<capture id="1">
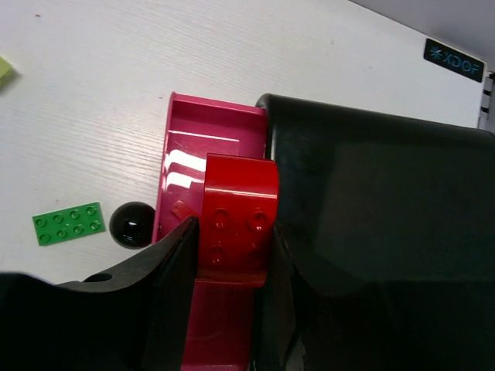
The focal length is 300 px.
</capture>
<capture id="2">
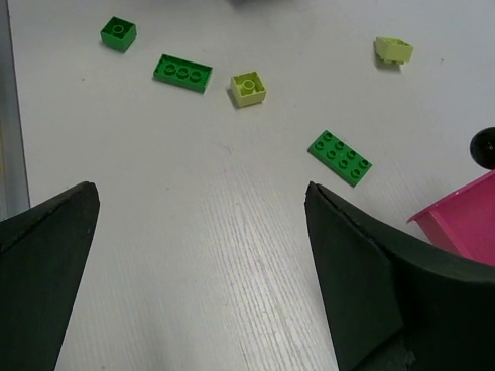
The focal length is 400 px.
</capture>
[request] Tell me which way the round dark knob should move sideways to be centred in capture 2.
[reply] Left.
